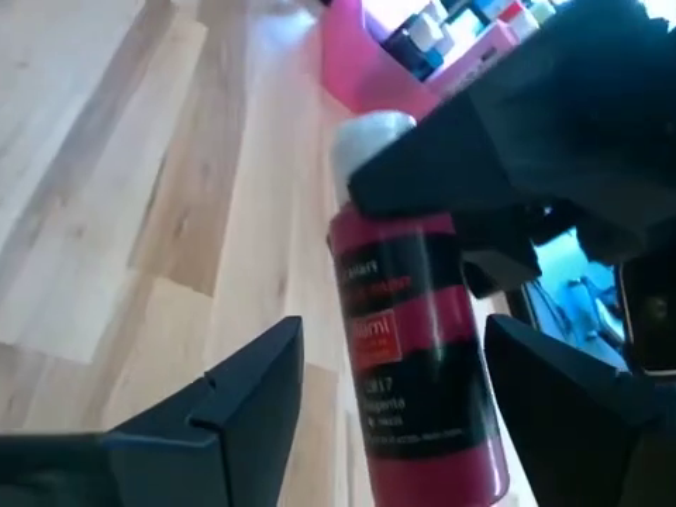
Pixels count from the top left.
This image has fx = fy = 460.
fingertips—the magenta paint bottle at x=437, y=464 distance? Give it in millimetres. 30 mm.
